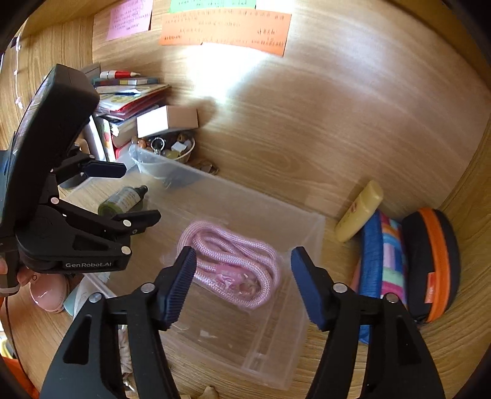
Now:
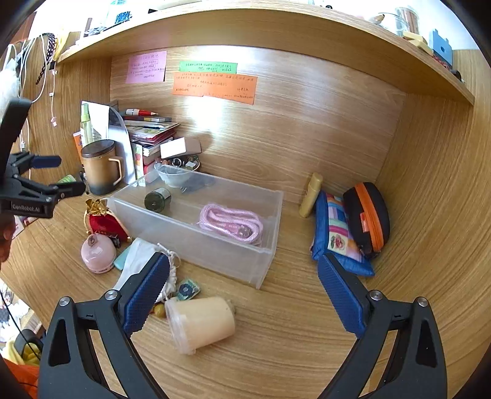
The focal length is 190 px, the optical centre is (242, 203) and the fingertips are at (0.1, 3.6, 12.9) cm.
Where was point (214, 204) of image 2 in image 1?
[207, 221]
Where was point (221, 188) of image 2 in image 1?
[224, 190]
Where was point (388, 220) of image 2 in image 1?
[458, 287]
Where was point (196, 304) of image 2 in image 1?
out of view
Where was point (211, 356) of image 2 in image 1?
out of view
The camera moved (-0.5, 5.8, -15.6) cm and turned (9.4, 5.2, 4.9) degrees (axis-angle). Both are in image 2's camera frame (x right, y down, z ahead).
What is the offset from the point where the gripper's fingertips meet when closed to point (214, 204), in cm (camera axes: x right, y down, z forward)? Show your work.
Match in image 1: (207, 221)
Lens distortion: small
Corrected for the turn = (207, 221) rotated by (-9.4, -5.2, -4.9) degrees = (191, 258)
Parallax in y = 258 - 204 = 54 px
Pixels from centre = 258 - 203 = 55 px
Depth = (focal length × move down - pixels from centre × move ahead) / parallax = (190 × 5.8 - 55 × (-15.6)) / 54 = (1102 - (-858)) / 54 = 1960 / 54 = 36.3 cm
Right of the camera = (x - centre x) × depth / focal length = (214 - 242) × 36.3 / 190 = -5.3 cm
Down from the camera = (y - centre y) × depth / focal length = (204 - 203) × 36.3 / 190 = 0.2 cm
From the fingertips = (right, down, depth) - fingertips = (-5.3, 0.2, 36.3) - (0.1, 3.6, 12.9) = (-5.4, -3.4, 23.4) cm
If I closed now, would that point be between the fingertips? no
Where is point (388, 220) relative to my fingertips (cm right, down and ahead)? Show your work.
Match in image 1: (458, 287)
Lens distortion: too large to triangulate
Depth by eye ≈ 24.3 cm
Right of the camera ≈ 24.0 cm
Down from the camera ≈ 2.8 cm
From the fingertips = (right, down, depth) - fingertips = (24.0, 2.8, 24.3) - (0.1, 3.6, 12.9) = (23.9, -0.8, 11.4) cm
If I closed now, would that point be between the fingertips? no
